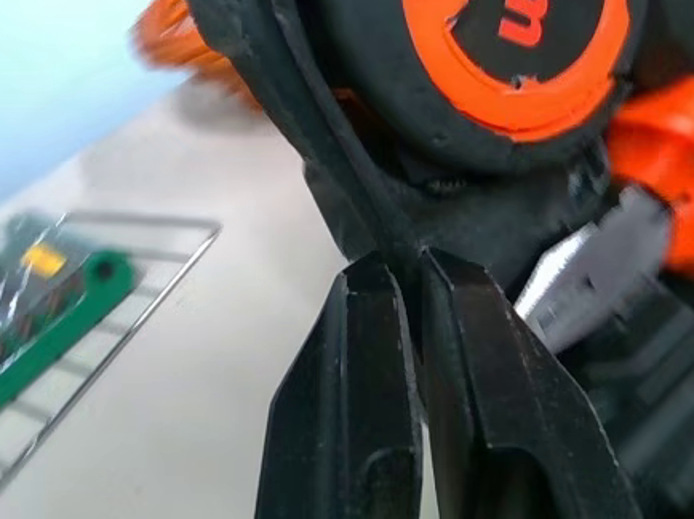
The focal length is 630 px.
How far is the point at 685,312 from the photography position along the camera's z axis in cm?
12.2

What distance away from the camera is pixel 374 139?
0.293ft

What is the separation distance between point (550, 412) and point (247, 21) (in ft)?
0.183

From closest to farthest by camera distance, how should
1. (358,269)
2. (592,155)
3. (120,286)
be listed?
(358,269), (592,155), (120,286)

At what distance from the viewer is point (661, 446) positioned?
122 millimetres

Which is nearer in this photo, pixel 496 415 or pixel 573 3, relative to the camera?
pixel 496 415

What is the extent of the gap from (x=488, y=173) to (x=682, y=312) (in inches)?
2.19

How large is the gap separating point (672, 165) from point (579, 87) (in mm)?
29

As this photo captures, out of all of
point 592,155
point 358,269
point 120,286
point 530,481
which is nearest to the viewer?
point 530,481

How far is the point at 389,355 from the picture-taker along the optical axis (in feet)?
0.228

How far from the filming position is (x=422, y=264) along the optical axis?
0.302 ft

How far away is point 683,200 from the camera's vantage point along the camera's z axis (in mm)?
114

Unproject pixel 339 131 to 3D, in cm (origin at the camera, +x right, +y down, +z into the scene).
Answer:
(-0.1, -1.6, 8.0)

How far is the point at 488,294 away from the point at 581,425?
2.2 cm

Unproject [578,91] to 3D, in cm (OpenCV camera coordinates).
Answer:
(3.6, -2.6, 9.6)

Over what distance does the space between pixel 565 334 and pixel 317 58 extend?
6.8 cm

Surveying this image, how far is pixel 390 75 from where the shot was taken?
0.081 m

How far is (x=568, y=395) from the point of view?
2.61 inches

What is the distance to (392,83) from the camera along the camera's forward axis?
0.082 m

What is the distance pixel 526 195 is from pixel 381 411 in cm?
5.5

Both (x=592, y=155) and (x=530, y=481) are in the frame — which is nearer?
(x=530, y=481)

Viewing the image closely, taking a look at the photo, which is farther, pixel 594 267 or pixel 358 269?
pixel 594 267

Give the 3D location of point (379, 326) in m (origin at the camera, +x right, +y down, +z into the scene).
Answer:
(0.004, 0.008, 0.074)
